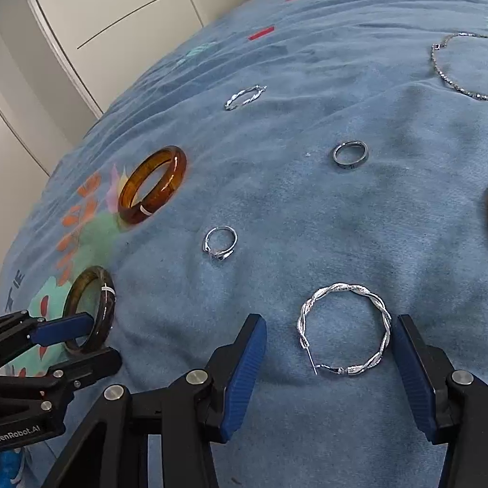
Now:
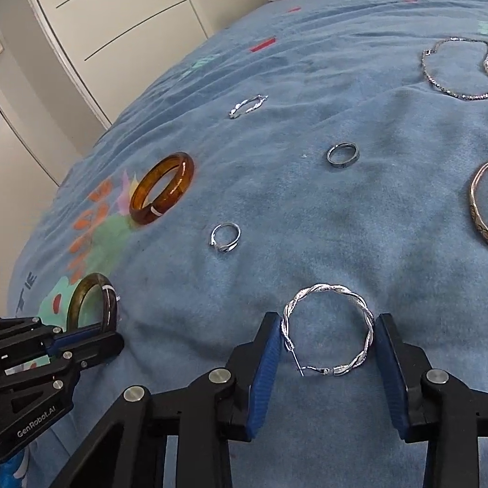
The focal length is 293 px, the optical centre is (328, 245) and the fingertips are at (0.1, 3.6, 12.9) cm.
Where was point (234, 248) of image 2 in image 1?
[230, 255]
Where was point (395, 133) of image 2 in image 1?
[407, 132]
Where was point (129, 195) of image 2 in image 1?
[118, 191]
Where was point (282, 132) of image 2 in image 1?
[283, 126]
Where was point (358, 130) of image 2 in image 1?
[366, 128]
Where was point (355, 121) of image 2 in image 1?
[363, 118]
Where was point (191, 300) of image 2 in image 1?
[185, 311]
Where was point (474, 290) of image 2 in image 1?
out of view
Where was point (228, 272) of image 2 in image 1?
[224, 282]
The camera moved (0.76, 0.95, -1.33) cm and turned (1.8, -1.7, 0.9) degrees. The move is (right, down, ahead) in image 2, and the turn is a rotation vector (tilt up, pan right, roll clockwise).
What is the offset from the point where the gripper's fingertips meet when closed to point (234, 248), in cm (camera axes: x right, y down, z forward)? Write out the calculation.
Match in image 1: (230, 255)
Lens distortion: small
Corrected for the turn = (230, 255) rotated by (-1.8, 1.7, -0.9) degrees = (240, 266)
Shift in y = 266 - 248 = 18 px
Pixels from centre = 266 - 245 = 21 px
Depth = (focal length * move down - pixels from centre * move ahead) / shift = (293 * 0.95 - 21 * (-1.33)) / 18 = (278.35 - (-27.93)) / 18 = 306.28 / 18 = 17.0 cm
Right of the camera ≈ -5.7 cm
Down from the camera ≈ 0.1 cm
Offset = (right, down, depth) - fingertips = (-5.7, 0.1, 17.0) - (0.1, 3.6, 12.9) = (-5.8, -3.5, 4.1) cm
Between the fingers? no
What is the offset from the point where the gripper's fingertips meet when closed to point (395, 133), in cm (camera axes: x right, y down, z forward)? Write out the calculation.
Match in image 1: (407, 132)
Lens distortion: significant, but it mostly cancels in the depth
Corrected for the turn = (407, 132) rotated by (-1.8, 1.7, -0.9) degrees = (414, 140)
Shift in x = 414 - 395 = 19 px
Pixels from centre = 414 - 328 = 86 px
Depth = (focal length * move right - pixels from centre * move ahead) / shift = (293 * 0.76 - 86 * (-1.33)) / 19 = (222.68 - (-114.38)) / 19 = 337.06 / 19 = 17.7 cm
Right of the camera ≈ 4.3 cm
Down from the camera ≈ -7.3 cm
Offset = (right, down, depth) - fingertips = (4.3, -7.3, 17.7) - (0.1, 3.6, 12.9) = (4.2, -10.9, 4.8) cm
Between the fingers? no
